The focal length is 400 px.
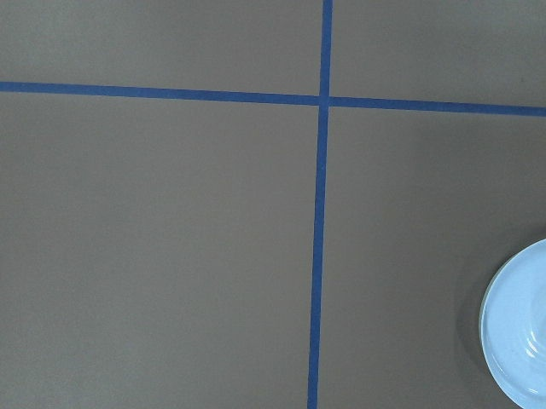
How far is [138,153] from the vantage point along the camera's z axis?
39.5cm

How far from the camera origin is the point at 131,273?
15.48 inches

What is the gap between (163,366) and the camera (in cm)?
39.3

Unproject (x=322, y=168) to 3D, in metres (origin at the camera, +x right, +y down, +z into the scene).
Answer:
(0.049, -0.039, 0.400)

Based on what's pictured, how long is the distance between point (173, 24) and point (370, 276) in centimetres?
32.2

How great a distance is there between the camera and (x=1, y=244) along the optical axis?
390 mm

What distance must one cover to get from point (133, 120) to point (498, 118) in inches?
14.57

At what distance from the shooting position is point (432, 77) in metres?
0.40

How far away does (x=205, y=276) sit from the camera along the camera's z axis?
39.5 cm

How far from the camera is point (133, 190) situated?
1.293 feet

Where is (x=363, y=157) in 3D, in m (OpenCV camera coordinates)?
(0.091, -0.050, 0.401)

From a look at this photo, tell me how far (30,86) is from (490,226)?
48.3cm

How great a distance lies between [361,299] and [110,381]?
0.26 m

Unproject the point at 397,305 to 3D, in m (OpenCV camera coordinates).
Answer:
(0.126, 0.100, 0.401)

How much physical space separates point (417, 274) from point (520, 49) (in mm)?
256

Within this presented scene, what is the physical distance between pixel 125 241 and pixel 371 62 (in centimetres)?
30.5

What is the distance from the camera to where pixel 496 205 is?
0.41 metres

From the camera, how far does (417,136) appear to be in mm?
403
